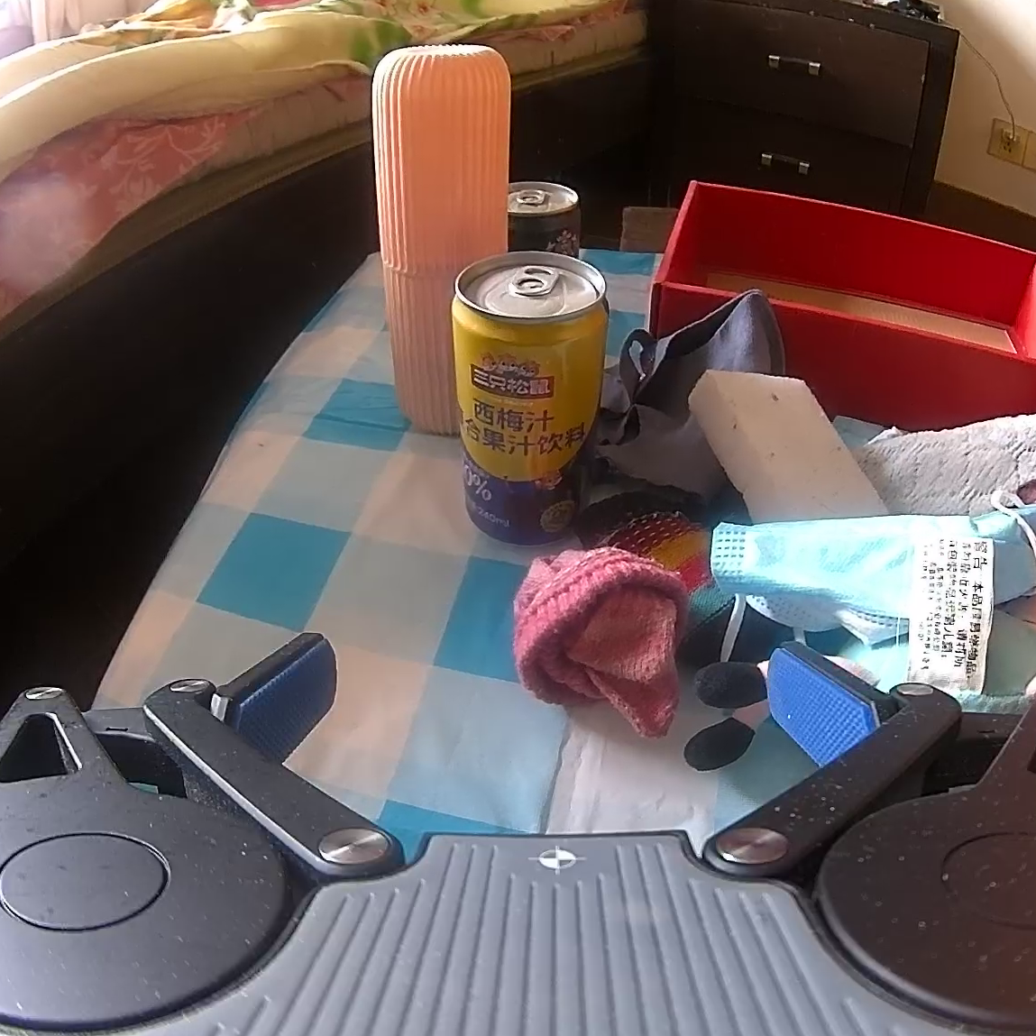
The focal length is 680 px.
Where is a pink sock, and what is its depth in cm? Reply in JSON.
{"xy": [604, 636], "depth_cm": 20.8}
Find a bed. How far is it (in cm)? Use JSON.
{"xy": [62, 152], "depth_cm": 32.5}
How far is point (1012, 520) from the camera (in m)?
0.178
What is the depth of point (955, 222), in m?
1.224
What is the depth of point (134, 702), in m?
0.220
